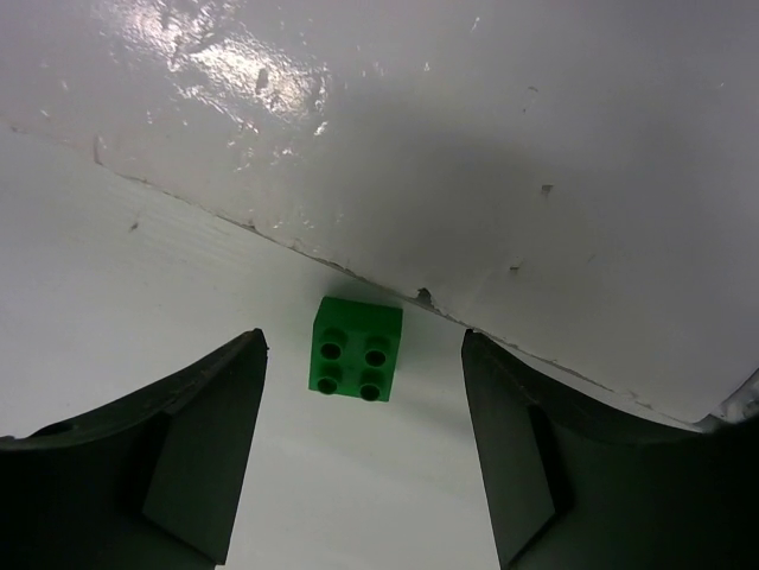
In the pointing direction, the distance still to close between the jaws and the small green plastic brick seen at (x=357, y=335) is 0.3in.
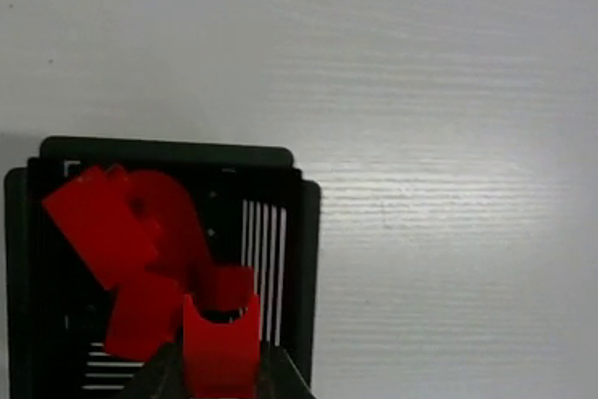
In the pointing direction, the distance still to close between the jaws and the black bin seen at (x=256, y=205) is 3.6in.
